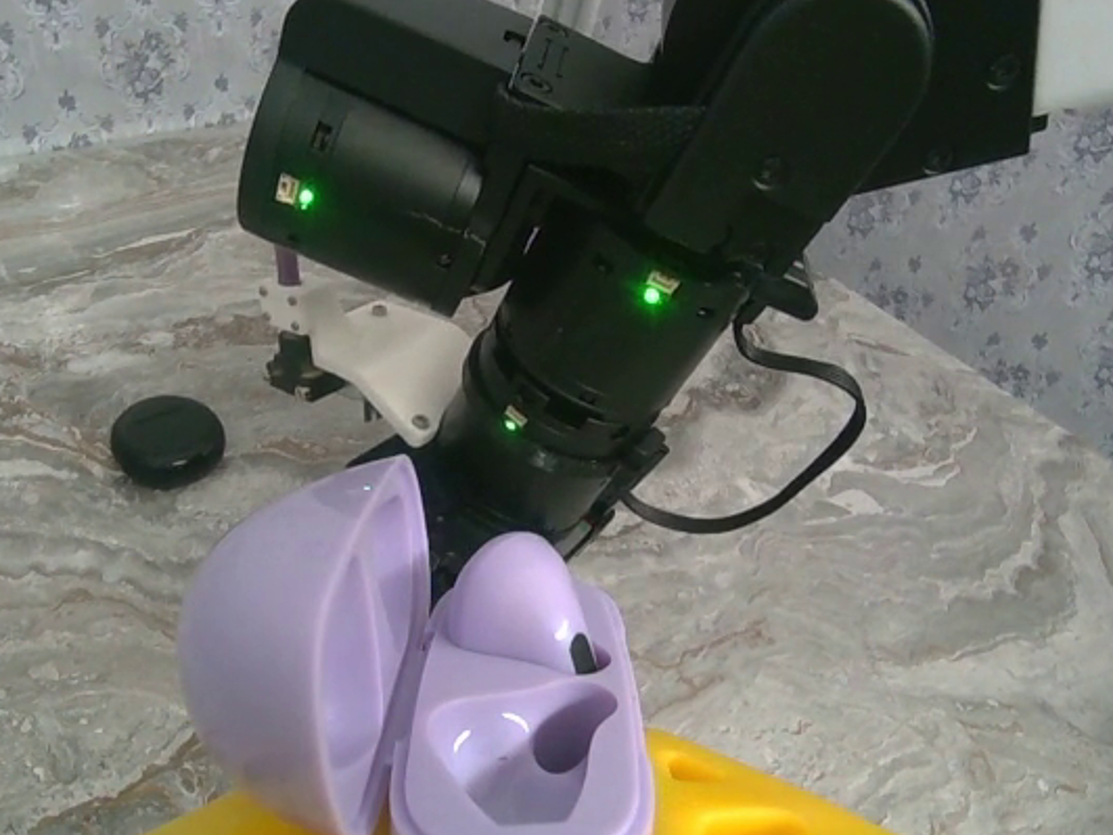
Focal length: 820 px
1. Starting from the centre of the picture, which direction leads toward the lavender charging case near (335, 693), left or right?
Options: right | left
left
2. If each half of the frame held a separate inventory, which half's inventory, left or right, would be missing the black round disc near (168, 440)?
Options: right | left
right
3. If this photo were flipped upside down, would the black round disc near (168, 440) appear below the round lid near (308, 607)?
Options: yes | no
yes
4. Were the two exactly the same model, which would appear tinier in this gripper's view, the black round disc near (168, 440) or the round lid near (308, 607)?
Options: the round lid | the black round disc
the black round disc
